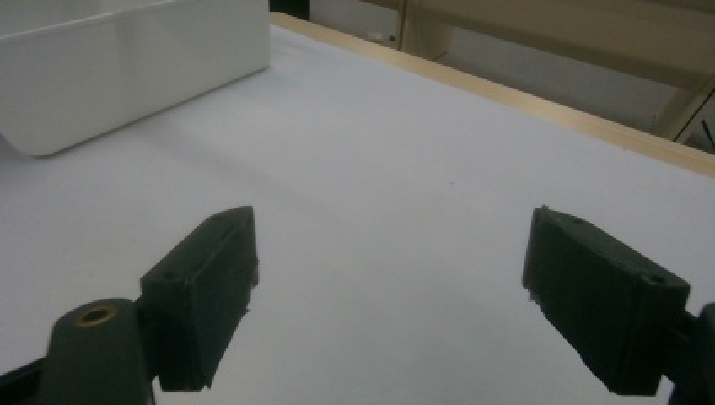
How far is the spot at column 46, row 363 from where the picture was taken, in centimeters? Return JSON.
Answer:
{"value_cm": 5.0}
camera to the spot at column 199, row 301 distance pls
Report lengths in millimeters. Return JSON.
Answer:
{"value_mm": 66}
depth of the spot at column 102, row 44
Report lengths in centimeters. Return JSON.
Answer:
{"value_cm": 29.1}
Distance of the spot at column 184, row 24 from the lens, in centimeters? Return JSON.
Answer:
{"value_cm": 33.3}
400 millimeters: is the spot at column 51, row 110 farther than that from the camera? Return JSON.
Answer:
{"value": false}
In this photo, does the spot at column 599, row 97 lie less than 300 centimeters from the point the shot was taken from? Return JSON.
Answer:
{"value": true}
